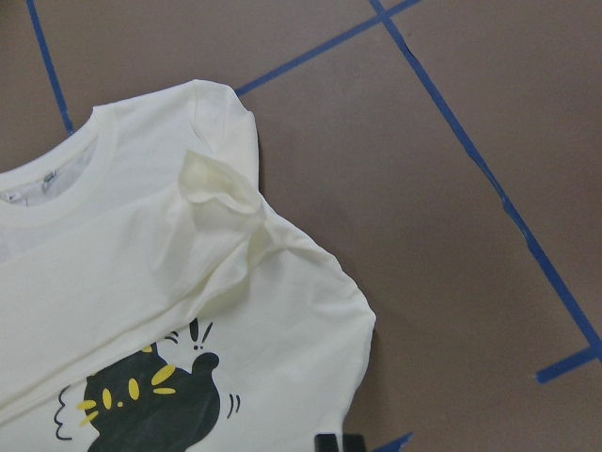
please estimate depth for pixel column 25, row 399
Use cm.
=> Approx. 45.0 centimetres.
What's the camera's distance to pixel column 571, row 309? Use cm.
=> Approx. 38.5 centimetres.
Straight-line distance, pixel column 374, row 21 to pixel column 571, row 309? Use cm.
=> Approx. 36.3 centimetres.
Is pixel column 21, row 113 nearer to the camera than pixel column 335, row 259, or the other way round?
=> Pixel column 335, row 259.
